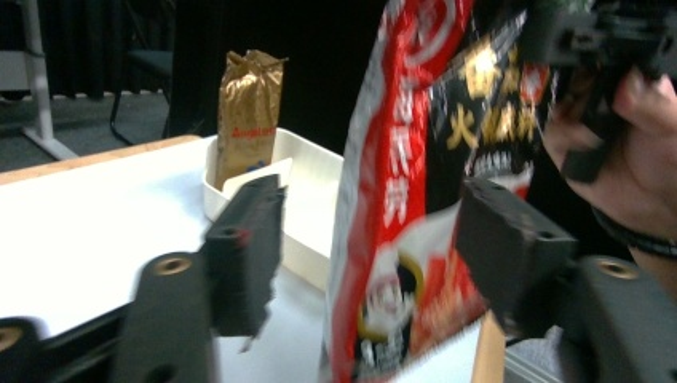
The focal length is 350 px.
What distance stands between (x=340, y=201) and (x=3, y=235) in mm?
345

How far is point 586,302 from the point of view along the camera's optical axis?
6.3 centimetres

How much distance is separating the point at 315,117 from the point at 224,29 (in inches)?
19.08

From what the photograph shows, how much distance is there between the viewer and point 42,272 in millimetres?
291

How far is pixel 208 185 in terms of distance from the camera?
0.382m

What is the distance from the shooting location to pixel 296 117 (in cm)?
126.1

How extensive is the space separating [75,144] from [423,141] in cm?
198.8

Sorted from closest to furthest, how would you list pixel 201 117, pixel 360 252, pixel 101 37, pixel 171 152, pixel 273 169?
pixel 360 252, pixel 273 169, pixel 171 152, pixel 201 117, pixel 101 37

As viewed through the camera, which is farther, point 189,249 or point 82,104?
point 82,104

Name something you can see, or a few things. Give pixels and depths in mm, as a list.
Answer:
- pouch (415, 198): 154 mm

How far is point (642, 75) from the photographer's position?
0.188m

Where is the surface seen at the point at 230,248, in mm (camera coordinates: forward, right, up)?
(73, -23, -12)

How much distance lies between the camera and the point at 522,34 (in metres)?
0.164

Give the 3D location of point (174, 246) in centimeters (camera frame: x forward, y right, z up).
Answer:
(35.9, -17.0, -5.7)

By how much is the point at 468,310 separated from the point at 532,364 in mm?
1280

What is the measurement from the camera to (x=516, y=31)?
162 millimetres

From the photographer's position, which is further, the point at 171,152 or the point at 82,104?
the point at 82,104

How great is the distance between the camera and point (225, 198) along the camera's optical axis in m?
0.374
